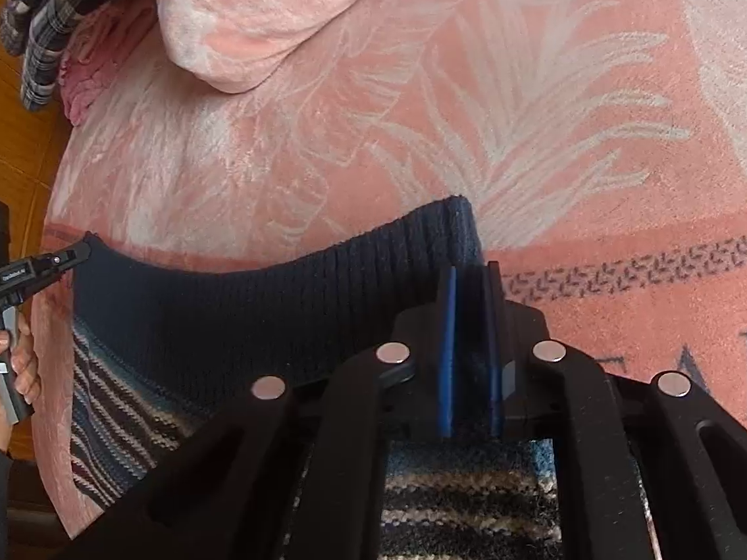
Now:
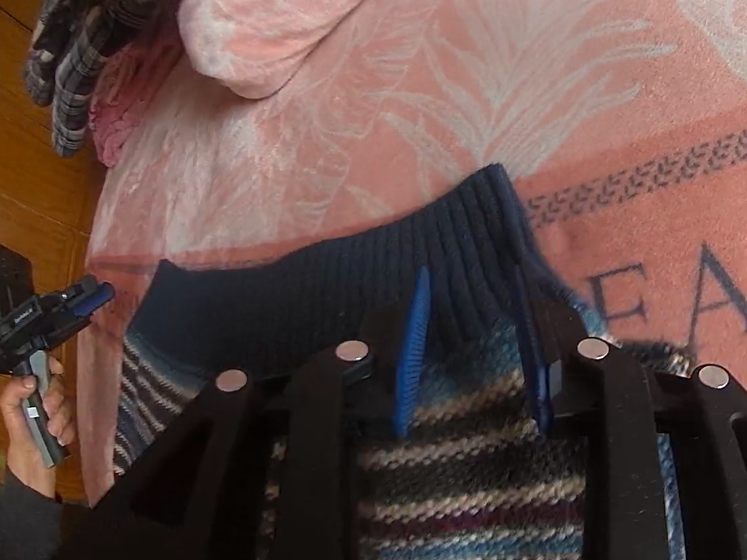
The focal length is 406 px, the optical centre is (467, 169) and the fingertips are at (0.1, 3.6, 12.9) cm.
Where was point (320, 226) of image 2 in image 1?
[292, 254]
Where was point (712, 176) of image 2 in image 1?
[705, 280]
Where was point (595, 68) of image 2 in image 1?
[604, 141]
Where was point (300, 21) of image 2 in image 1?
[287, 21]
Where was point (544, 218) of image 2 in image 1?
[531, 294]
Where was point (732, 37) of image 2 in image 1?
out of view
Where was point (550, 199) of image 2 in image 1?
[540, 276]
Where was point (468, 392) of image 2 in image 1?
[430, 472]
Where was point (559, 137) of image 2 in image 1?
[558, 211]
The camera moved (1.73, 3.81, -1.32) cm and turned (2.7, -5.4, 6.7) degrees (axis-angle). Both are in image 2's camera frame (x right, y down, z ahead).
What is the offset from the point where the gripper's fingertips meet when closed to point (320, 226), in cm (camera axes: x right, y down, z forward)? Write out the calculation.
Same point in image 1: (292, 254)
Lens distortion: too large to triangulate
Depth ≈ 24.7 cm
Right of the camera ≈ -9.4 cm
Down from the camera ≈ 3.7 cm
Offset = (right, down, depth) - fingertips = (-9.4, 3.7, 24.7) - (0.1, 3.6, 12.9) = (-9.5, 0.1, 11.8) cm
Is that point where the fingertips would close? no
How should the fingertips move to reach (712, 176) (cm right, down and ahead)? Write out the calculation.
Same point in image 1: (705, 280)
Lens distortion: too large to triangulate
Depth ≈ 14.9 cm
Right of the camera ≈ 10.3 cm
Down from the camera ≈ 0.3 cm
Offset = (right, down, depth) - fingertips = (10.3, 0.3, 14.9) - (0.1, 3.6, 12.9) = (10.2, -3.3, 2.0) cm
Is that point where the fingertips would close? no
